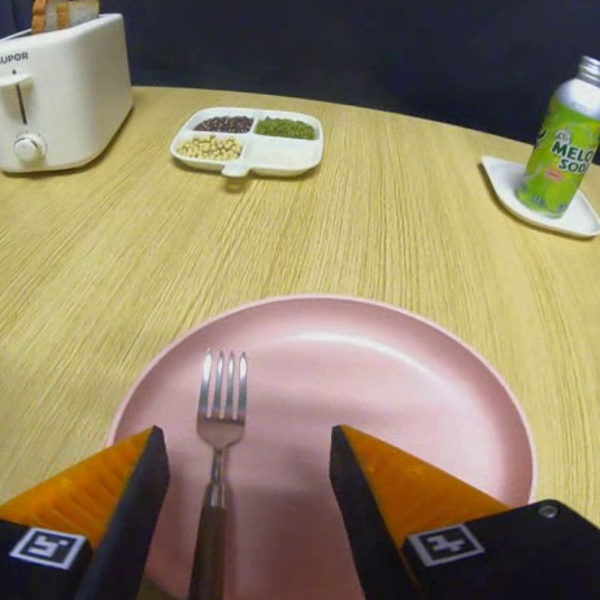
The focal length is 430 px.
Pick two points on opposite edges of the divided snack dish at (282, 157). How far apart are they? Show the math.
Real size ≈ 16.1 cm
Edges: (170, 142), (324, 142)
Apparent size = 324 − 170 = 154 px
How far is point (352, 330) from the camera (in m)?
0.238
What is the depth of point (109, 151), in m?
0.440
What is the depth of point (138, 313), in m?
0.262
